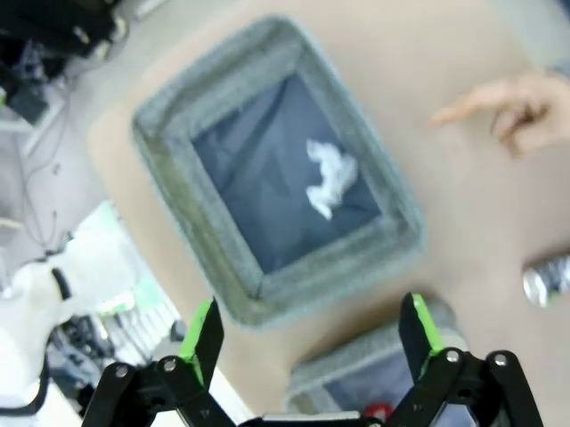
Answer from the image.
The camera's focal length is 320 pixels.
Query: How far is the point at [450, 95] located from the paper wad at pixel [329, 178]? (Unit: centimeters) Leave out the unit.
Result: 18.3
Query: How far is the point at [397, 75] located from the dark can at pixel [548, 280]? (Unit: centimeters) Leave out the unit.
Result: 30.7
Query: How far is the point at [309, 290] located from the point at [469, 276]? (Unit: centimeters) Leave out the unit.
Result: 20.0
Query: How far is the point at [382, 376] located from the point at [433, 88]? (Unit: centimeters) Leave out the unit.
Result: 37.1
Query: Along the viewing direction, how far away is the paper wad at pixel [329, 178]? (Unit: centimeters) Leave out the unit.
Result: 33.8
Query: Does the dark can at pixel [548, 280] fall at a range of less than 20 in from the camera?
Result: Yes
